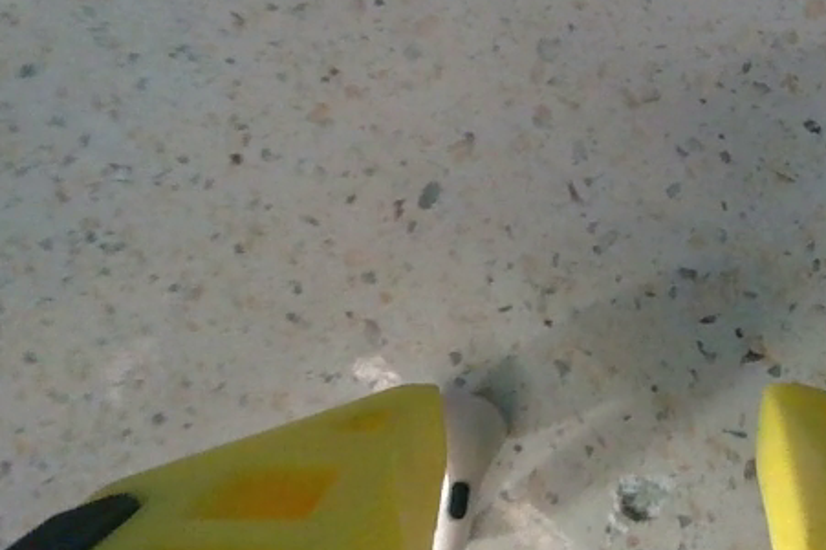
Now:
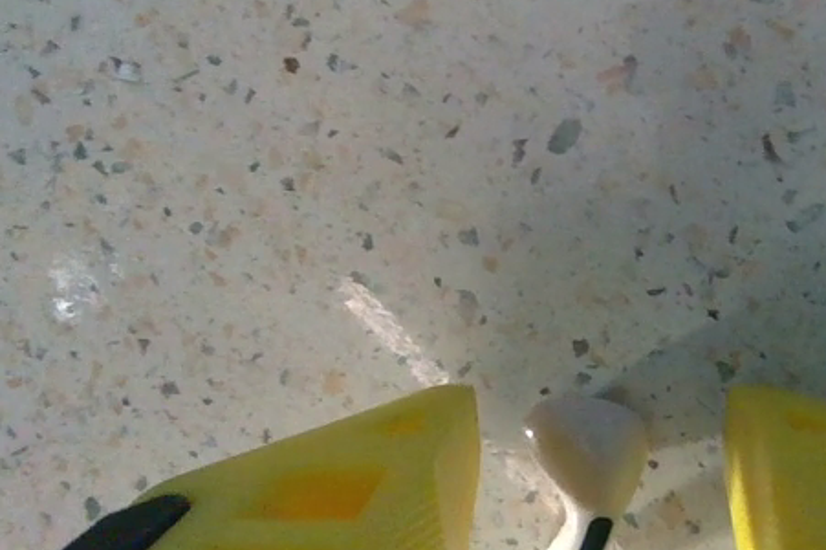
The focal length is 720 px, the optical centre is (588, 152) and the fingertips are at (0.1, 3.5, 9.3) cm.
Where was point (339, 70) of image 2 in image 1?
[270, 160]
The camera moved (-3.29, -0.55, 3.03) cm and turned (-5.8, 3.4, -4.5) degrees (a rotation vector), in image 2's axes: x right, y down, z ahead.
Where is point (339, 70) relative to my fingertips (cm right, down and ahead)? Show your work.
In image 1: (270, 160)
Lens distortion: small
With the camera's turn undone = (270, 160) rotated by (5.8, -3.4, 4.5) degrees = (219, 59)
Shift in x = 219 - 339 = -120 px
Pixels from centre = 219 - 588 = -369 px
Depth = (focal length * move right - pixels from centre * move ahead) / shift = (720 * (-3.29) - (-369) * 3.03) / (-120) = (-2368.8 - (-1118.07)) / (-120) = -1250.73 / (-120) = 10.4 cm
Right of the camera = (x - centre x) * depth / focal length = (339 - 588) * 10.4 / 720 = -3.6 cm
Down from the camera = (y - centre y) * depth / focal length = (70 - 152) * 10.4 / 720 = -1.2 cm
From the fingertips = (right, down, depth) - fingertips = (-3.6, -1.2, 10.4) - (0.1, 3.5, 9.3) = (-3.7, -4.7, 1.1) cm
Would the fingertips close on that exact spot? no
